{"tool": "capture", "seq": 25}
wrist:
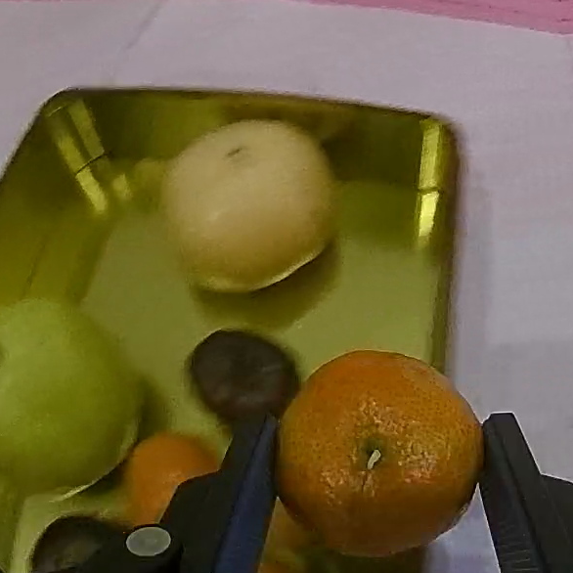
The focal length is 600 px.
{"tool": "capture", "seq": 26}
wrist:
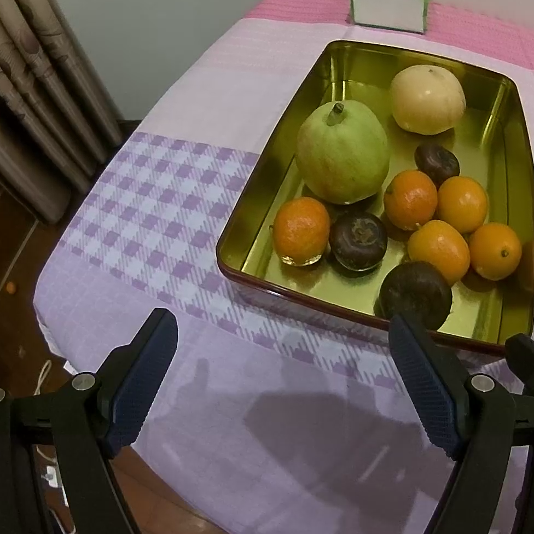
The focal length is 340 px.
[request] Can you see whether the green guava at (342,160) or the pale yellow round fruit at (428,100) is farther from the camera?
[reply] The pale yellow round fruit.
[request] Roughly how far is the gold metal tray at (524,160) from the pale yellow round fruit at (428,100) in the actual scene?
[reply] 9 centimeters.
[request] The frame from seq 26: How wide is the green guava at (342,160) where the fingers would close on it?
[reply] 6 centimeters.
